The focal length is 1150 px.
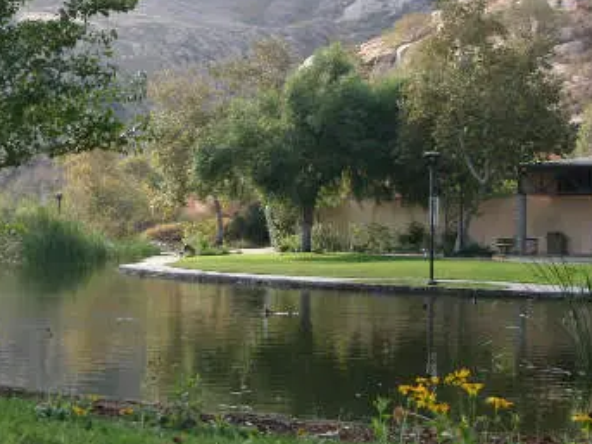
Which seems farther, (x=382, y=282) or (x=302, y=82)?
(x=302, y=82)

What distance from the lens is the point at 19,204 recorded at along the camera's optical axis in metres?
57.5

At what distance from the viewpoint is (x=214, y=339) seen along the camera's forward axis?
19823 mm

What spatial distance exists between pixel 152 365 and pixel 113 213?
54.1m

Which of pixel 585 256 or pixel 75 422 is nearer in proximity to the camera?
pixel 75 422

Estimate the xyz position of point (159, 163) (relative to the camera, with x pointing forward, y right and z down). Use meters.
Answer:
(62.85, -7.46, -3.20)

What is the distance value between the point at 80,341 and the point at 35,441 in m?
13.6

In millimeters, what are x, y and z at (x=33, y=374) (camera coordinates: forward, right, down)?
(14842, -3393, 1974)

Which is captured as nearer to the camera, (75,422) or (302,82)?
(75,422)

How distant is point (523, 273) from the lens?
3532 centimetres

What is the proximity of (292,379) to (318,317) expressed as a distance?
9.73 meters

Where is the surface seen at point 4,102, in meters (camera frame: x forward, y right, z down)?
(11.36, -2.94, -1.19)

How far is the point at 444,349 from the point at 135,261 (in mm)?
36563

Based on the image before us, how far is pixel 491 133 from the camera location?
4777cm

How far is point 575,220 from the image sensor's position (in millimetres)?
53412

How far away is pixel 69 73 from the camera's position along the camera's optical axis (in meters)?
12.2

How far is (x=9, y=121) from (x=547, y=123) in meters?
39.6

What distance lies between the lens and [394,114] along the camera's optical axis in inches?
2104

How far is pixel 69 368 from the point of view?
614 inches

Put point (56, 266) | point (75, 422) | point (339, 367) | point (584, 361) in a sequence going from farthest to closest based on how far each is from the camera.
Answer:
point (56, 266) > point (339, 367) > point (584, 361) > point (75, 422)

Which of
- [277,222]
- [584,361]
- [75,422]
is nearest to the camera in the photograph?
[75,422]

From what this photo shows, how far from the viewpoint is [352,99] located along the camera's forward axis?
172 ft

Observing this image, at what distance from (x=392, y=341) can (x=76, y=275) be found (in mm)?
22962
